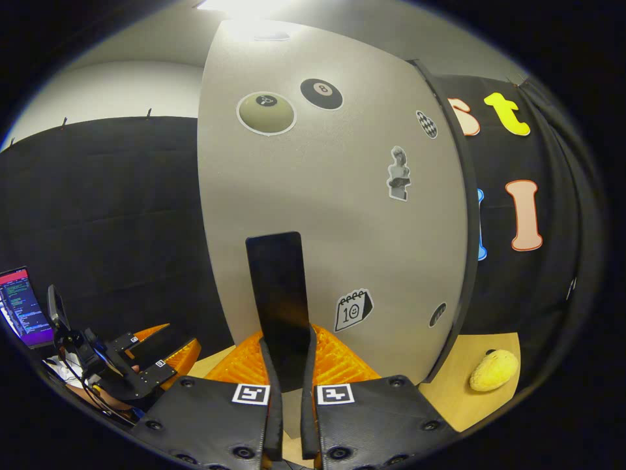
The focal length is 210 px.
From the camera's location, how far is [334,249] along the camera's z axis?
6.24 inches

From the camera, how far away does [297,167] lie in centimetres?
14.1

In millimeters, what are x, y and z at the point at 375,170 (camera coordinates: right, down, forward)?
(56, -65, 172)

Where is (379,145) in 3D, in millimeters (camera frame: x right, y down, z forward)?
(65, -96, 174)

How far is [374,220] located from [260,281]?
0.370 ft

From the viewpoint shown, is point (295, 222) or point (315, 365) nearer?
point (315, 365)

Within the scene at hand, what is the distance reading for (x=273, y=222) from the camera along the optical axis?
0.444 feet

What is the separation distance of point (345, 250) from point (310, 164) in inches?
3.12

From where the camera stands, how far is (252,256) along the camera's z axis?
0.356ft

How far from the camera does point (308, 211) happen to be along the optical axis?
0.482 feet

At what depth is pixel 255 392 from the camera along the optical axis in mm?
58

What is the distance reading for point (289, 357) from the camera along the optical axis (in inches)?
4.61

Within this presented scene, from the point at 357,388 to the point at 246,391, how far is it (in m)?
0.045

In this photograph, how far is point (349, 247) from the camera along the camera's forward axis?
16.5 cm

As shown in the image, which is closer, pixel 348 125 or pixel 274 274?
pixel 274 274

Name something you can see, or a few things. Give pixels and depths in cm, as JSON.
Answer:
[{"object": "black smartphone", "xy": [278, 286], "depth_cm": 11.3}]

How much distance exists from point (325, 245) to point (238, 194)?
0.075m

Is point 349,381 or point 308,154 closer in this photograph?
point 349,381
